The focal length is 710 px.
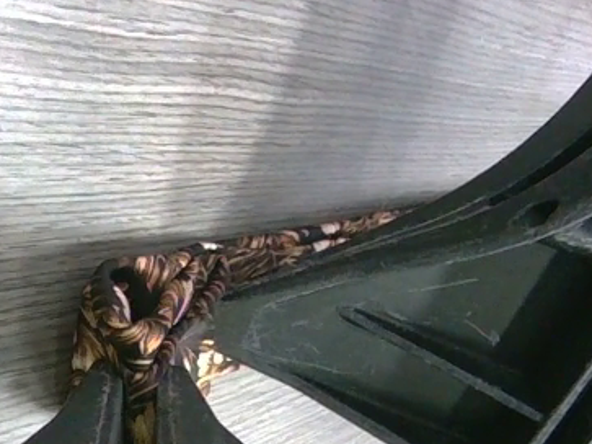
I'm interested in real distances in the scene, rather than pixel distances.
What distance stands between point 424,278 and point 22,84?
95mm

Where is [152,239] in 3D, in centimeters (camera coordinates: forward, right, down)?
(16.2, -3.4, 0.4)

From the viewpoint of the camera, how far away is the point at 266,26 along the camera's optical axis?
0.168 metres

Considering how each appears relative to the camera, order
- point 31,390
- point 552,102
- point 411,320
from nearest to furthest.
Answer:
1. point 31,390
2. point 411,320
3. point 552,102

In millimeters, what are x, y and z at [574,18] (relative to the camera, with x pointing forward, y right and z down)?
(317, 107, -80)

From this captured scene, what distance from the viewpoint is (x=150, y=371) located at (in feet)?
0.452

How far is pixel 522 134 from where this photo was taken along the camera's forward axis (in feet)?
1.064

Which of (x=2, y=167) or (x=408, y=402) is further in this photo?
(x=408, y=402)

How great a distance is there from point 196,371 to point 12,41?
8.8 centimetres

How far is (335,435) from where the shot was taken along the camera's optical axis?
29.9cm

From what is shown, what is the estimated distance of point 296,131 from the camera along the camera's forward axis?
0.192 m

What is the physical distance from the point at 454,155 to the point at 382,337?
12.7cm

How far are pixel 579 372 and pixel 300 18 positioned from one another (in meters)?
0.100

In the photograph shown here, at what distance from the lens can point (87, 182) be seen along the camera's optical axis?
0.140 meters

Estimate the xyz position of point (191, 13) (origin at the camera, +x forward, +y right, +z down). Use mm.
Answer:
(147, -22, -43)

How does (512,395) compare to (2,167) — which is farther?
(512,395)

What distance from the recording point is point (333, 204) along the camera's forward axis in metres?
0.222

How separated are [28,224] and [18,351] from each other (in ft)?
0.097

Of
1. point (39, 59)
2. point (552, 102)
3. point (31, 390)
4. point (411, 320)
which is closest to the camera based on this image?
point (39, 59)

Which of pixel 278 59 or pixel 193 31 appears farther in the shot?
pixel 278 59

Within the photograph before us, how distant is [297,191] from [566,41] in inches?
6.72

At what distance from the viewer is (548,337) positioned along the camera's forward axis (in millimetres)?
166

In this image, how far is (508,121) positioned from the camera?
30.6 centimetres
